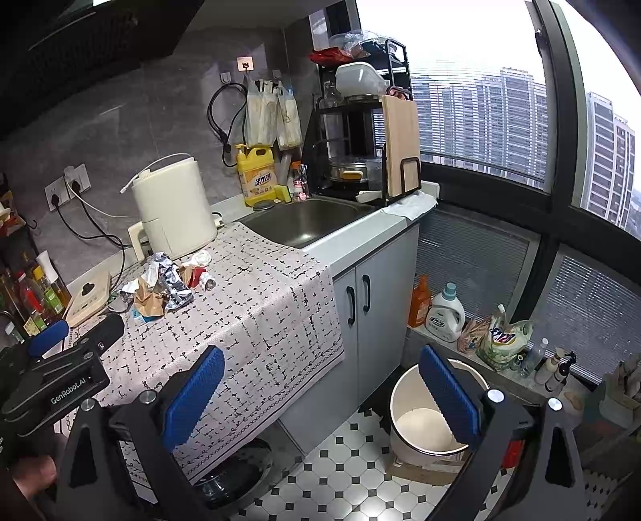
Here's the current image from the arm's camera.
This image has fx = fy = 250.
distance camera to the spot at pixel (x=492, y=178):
60.9 cm
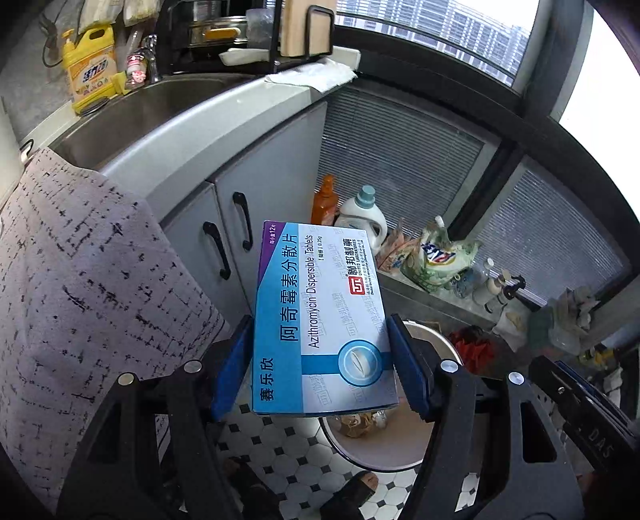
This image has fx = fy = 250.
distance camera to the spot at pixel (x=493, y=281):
69.5 cm
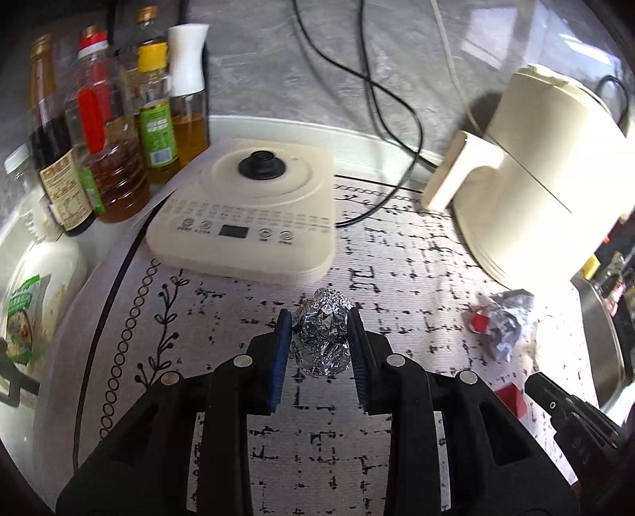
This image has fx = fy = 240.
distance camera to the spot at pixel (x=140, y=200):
22.8 cm
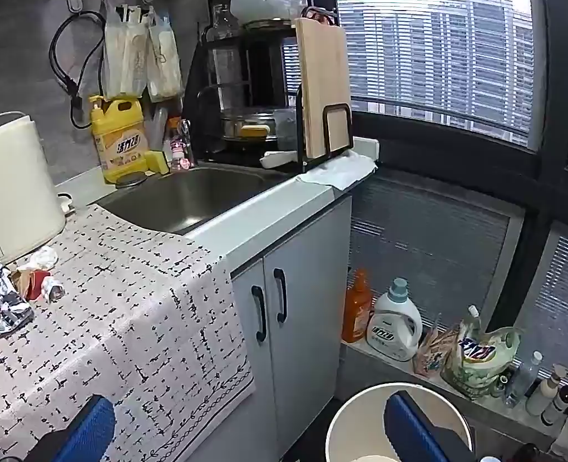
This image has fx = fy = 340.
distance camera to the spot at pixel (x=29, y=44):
57.6 cm
